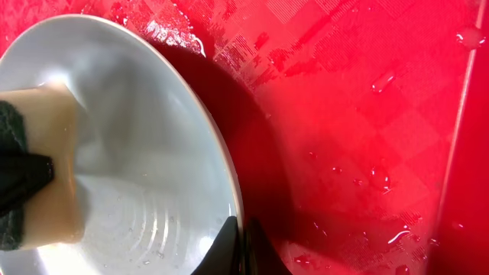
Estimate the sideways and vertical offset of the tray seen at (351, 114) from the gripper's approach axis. right: 3.8 cm, then up: 4.3 cm
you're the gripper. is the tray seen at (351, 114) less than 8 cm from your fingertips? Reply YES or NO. YES
